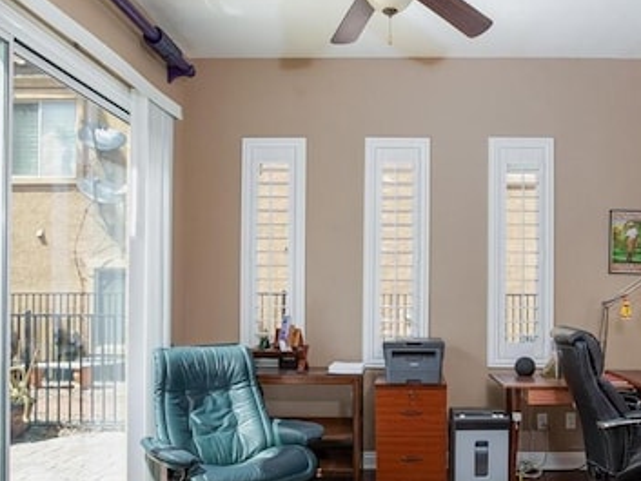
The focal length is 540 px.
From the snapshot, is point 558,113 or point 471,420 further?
point 558,113

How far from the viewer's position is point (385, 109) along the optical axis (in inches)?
161

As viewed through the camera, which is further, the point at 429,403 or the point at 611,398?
the point at 429,403

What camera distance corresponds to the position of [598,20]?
3351 millimetres

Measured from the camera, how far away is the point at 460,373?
385 cm

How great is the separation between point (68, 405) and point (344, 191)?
2.23 meters

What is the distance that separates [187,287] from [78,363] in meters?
1.21

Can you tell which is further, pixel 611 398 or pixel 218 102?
pixel 218 102

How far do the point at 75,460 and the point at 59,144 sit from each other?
165 centimetres

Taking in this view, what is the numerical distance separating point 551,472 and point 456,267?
5.43ft

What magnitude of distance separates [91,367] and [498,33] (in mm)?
3261

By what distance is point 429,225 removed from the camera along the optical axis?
396cm

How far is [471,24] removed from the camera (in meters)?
2.54

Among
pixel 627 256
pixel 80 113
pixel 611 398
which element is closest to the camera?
pixel 611 398

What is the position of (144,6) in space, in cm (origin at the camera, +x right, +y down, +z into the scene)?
(-102, -139, 356)

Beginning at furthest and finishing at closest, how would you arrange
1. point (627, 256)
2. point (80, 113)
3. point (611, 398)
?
point (627, 256), point (80, 113), point (611, 398)

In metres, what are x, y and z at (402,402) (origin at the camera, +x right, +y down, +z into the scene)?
(0.54, 1.06, 3.43)

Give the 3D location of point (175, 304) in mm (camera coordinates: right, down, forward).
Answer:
(-991, 459, 3931)

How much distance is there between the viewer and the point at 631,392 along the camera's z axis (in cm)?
308

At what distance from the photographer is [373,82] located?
4.12m

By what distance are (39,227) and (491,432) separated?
2780mm

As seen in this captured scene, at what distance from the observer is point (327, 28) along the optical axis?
370 cm

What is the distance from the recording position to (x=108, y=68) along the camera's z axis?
10.4 ft
